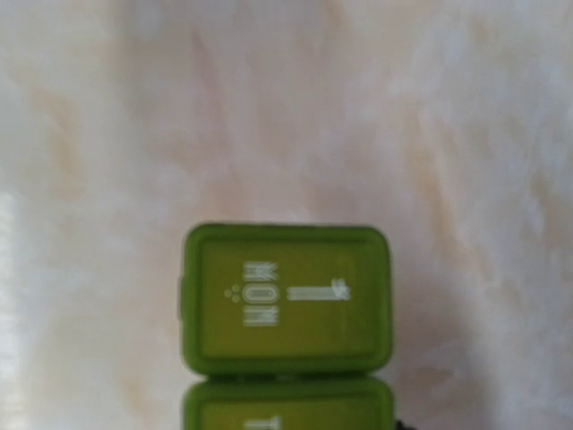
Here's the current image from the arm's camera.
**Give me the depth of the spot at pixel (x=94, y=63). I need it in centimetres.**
17.9

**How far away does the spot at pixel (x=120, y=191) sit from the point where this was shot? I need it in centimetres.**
16.4

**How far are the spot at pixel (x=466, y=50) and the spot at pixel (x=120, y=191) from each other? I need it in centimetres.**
16.2

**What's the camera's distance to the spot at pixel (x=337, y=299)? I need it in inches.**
3.4

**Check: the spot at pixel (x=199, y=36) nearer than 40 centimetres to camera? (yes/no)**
Yes.

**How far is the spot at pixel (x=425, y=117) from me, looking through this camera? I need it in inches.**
7.1

